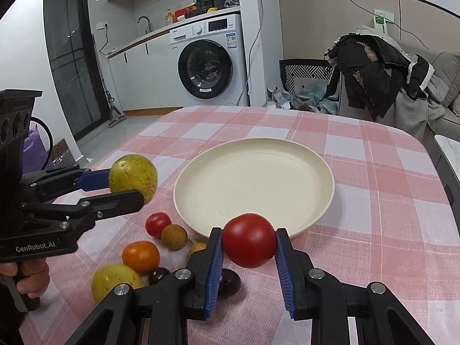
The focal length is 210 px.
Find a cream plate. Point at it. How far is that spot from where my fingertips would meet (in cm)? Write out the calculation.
Where the fingertips would meet: at (249, 241), depth ~ 12.9 cm
Cream plate: at (279, 180), depth ~ 28.2 cm
Ahead = object depth - fingertip depth = 28.2 - 12.9 = 15.3 cm
Right of the fingertips ~ 4.2 cm
Down from the fingertips ~ -4.2 cm
Distance = sqrt(ahead**2 + right**2 + down**2) = sqrt(15.3**2 + 4.2**2 + (-4.2)**2) = 16.4 cm
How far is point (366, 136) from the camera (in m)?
0.37
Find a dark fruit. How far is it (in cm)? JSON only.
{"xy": [230, 281], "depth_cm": 16.3}
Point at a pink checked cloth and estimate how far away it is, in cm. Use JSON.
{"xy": [387, 227], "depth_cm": 20.1}
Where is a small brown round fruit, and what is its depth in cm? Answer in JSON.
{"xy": [174, 235], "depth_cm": 20.3}
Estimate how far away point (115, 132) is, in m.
2.08
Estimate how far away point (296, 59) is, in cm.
177.9
